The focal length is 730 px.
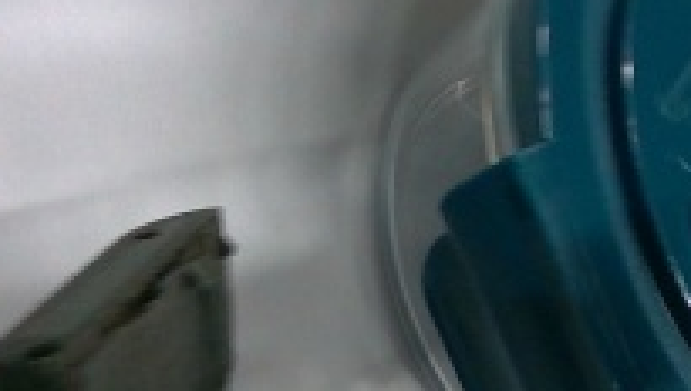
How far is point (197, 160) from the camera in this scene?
15.0 cm

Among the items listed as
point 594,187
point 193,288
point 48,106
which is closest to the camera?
point 193,288

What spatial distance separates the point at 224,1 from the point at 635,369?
0.115 metres

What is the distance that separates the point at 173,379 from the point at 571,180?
0.062 meters

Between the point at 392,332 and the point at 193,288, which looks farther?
the point at 392,332

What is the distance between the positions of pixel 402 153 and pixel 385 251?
0.96 inches

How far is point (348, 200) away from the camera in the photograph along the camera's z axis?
16.7 centimetres

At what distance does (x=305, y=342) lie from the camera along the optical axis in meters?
0.150

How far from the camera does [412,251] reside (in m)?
0.167

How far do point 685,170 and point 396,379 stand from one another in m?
0.076

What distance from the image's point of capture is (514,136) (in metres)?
0.107

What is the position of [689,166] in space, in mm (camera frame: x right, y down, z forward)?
(61, -5, 122)

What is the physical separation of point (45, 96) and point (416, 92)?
0.272 feet

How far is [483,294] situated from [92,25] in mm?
93

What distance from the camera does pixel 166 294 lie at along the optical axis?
80 millimetres

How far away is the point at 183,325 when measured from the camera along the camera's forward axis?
0.273ft

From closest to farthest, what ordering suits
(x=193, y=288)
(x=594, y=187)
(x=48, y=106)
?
(x=193, y=288) → (x=594, y=187) → (x=48, y=106)

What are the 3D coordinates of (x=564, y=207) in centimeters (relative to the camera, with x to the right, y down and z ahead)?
(3.2, 0.2, 10.4)

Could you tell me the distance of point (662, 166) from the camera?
0.118 m

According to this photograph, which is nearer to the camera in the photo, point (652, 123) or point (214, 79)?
point (652, 123)

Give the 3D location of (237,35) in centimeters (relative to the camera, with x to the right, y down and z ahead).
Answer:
(-2.2, -3.4, 16.4)

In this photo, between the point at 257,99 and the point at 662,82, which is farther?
the point at 257,99

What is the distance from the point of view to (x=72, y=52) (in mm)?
144
